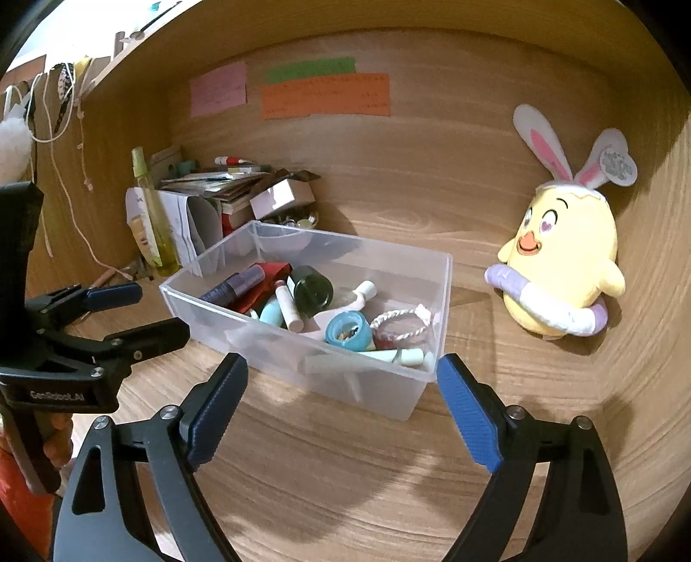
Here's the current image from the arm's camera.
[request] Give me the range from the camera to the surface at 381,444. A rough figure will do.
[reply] Roughly 0.18m from the viewpoint.
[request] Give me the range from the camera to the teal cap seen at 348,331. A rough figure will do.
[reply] Roughly 0.25m from the viewpoint.
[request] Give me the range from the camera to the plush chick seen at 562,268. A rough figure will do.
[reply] Roughly 0.19m from the viewpoint.
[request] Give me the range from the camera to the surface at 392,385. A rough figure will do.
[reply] Roughly 0.17m from the viewpoint.
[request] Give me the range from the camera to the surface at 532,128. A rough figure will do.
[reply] Roughly 0.22m from the viewpoint.
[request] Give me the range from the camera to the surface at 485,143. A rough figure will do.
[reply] Roughly 0.28m from the viewpoint.
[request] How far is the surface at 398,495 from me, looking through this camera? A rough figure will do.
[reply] Close to 0.14m.
